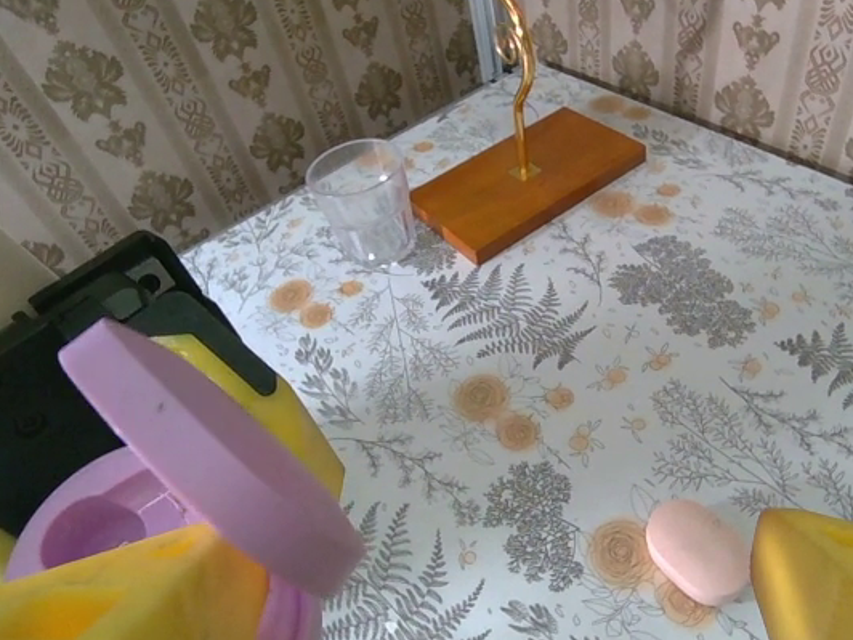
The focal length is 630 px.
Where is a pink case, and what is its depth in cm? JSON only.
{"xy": [698, 550], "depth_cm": 33.5}
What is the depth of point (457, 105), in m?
0.76
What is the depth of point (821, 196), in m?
0.55
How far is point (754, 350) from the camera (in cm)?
45.2
